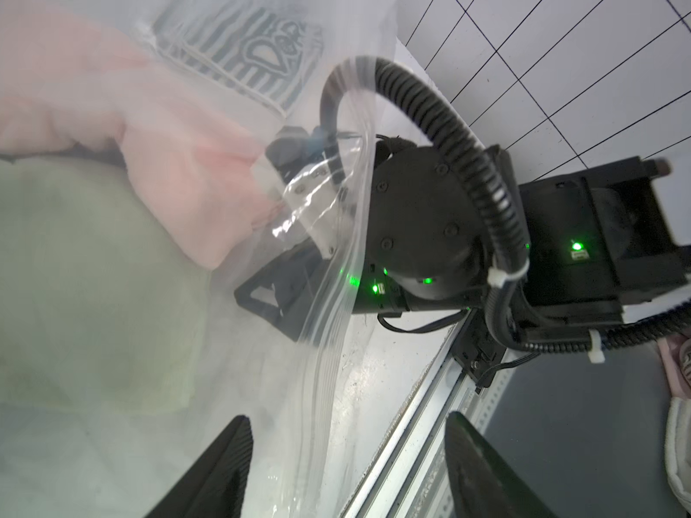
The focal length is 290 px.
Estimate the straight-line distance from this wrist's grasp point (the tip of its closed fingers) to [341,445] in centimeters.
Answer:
24.9

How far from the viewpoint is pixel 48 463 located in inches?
8.18

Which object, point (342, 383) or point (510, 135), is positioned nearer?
point (342, 383)

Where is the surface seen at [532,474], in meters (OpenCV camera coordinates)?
(0.247, 0.268, 0.396)

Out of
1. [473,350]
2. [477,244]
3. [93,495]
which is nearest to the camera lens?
[477,244]

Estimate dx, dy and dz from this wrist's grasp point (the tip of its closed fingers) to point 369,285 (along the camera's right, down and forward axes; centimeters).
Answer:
(2.0, -3.3, 10.6)

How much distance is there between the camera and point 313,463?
0.950 ft

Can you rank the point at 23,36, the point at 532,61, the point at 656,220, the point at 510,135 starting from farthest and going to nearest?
the point at 510,135, the point at 532,61, the point at 23,36, the point at 656,220

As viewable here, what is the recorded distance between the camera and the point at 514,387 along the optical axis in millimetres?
425

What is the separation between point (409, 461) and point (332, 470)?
9.4 centimetres

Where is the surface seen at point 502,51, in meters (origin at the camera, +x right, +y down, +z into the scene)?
(0.257, -0.321, 0.491)

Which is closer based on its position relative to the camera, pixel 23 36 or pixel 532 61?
pixel 23 36

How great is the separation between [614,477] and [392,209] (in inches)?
23.84

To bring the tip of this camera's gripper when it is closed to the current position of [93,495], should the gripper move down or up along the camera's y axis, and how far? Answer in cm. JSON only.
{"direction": "down", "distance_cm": 12.0}

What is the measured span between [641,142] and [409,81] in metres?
0.563

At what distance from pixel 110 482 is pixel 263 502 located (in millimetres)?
126

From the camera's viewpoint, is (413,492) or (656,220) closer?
(656,220)

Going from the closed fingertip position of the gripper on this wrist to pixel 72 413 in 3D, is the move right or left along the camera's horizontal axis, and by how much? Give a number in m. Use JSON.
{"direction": "left", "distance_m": 0.213}

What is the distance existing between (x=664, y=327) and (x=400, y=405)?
0.840 feet

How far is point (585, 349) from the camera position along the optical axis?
6.34 inches

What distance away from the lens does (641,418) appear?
52.6 centimetres

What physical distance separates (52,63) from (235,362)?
30.2 centimetres

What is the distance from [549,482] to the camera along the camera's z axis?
404 mm

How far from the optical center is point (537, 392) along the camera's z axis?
1.447 ft

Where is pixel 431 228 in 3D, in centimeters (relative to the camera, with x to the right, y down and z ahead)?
(3.6, -1.2, 12.5)

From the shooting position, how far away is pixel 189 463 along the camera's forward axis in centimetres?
24.6

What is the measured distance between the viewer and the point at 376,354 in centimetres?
35.1
